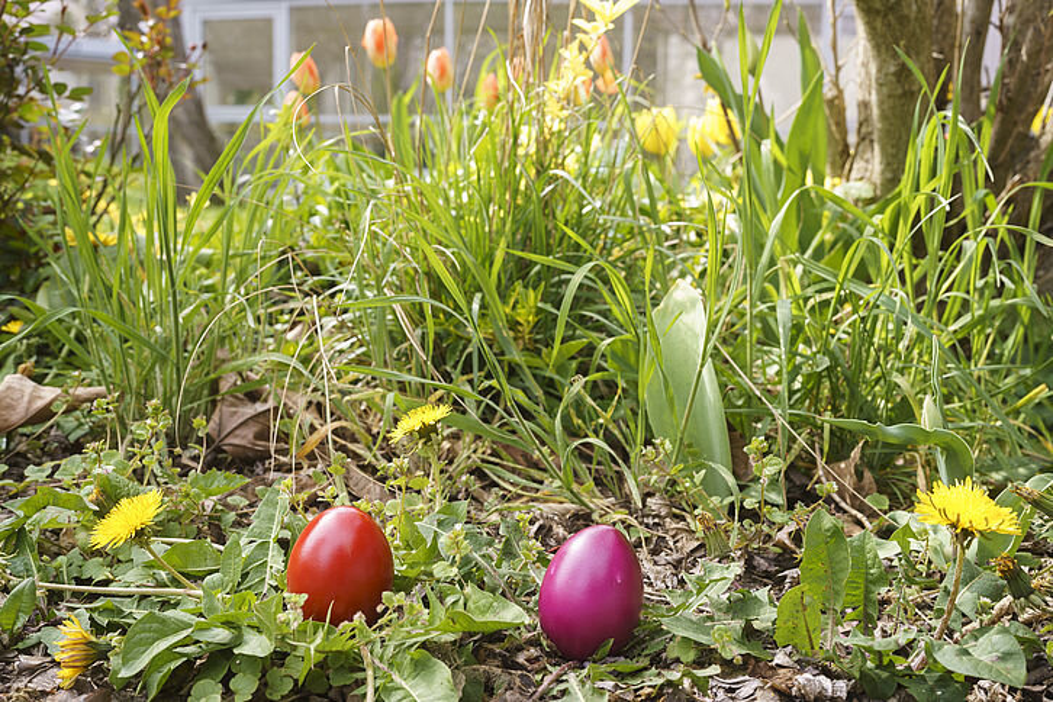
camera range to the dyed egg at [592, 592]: 60.4 cm
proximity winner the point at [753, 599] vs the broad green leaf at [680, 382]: the point at [753, 599]
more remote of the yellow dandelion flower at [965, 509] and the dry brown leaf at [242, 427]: the dry brown leaf
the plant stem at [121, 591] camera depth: 61.9 cm
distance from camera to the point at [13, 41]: 104.5 cm
